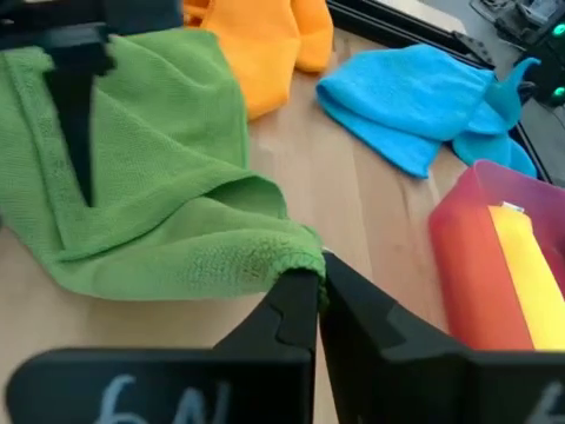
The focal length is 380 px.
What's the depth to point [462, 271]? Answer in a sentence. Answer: It's roughly 28.6 cm from the lens.
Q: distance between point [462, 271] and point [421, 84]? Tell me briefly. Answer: approx 23.8 cm
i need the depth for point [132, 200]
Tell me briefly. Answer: Approximately 22.2 cm.
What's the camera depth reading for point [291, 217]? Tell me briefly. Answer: About 28.7 cm from the camera.
